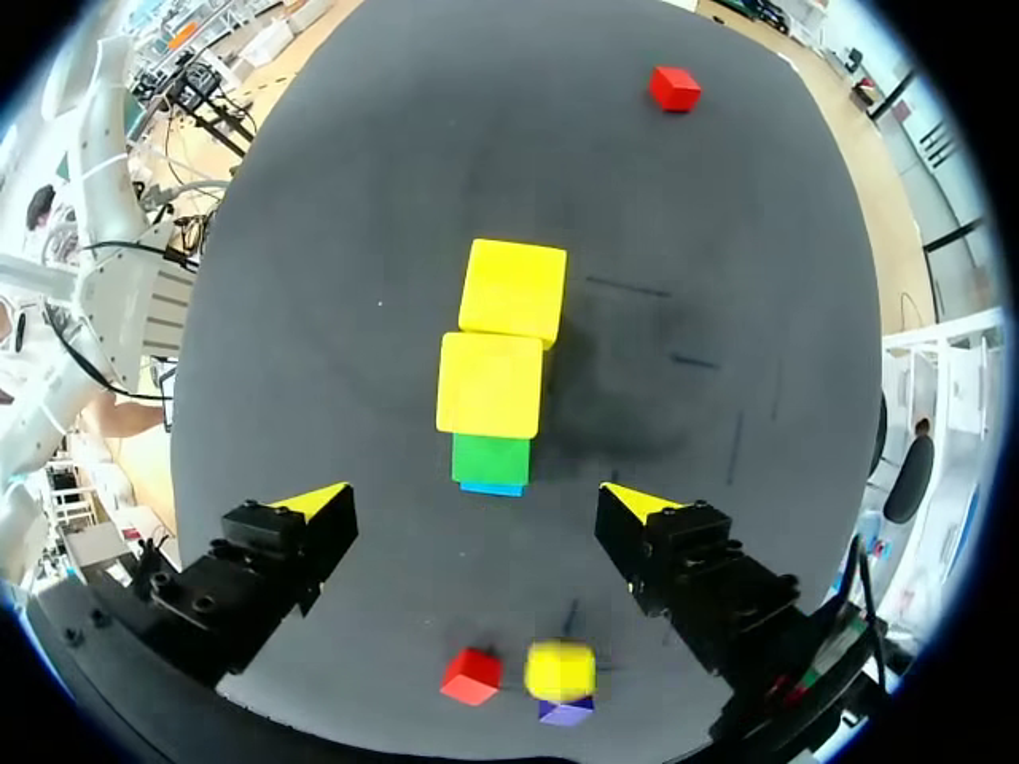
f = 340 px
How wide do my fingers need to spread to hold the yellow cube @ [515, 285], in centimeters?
3.0cm.

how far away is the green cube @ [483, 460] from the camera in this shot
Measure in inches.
5.0in.

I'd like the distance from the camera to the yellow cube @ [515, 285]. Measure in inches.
4.0in.

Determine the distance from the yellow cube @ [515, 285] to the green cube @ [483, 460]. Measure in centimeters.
6.7cm.

